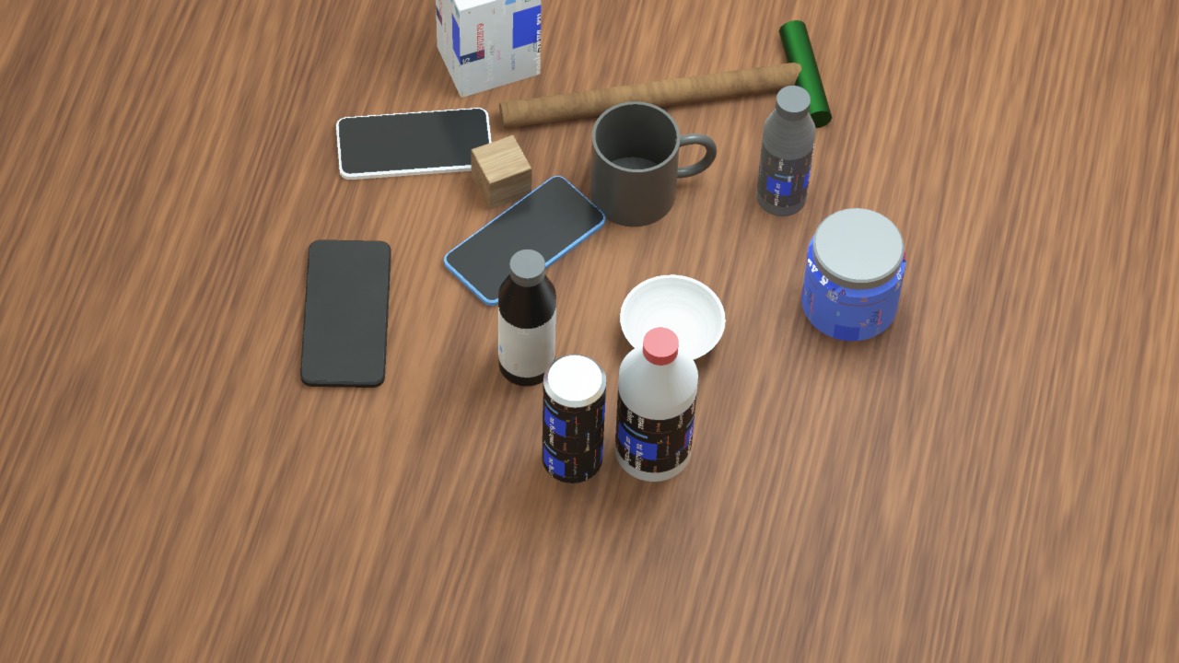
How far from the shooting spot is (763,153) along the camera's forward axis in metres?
2.869

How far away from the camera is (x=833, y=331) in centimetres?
283.6

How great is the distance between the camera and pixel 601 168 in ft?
9.388

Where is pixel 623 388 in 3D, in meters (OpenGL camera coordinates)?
(0.028, -0.048, -2.674)

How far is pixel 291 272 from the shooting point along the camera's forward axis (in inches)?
113.27

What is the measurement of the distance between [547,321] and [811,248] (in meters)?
0.251

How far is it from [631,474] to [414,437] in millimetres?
194

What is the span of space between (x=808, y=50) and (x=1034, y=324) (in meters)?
0.353

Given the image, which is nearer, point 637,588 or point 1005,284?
point 637,588

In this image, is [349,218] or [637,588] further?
[349,218]

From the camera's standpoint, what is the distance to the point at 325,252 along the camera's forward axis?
9.447 feet

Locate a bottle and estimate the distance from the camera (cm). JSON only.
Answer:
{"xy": [526, 320], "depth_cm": 272.7}

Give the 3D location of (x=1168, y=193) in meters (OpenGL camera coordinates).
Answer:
(0.539, 0.128, -2.947)

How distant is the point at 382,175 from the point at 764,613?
0.567 metres

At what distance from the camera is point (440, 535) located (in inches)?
107.47

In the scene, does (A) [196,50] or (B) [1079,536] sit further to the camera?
(A) [196,50]

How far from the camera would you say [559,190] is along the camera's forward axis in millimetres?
2924

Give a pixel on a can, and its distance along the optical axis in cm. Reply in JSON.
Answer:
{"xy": [573, 418], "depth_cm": 266.6}

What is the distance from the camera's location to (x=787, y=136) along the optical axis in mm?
2829
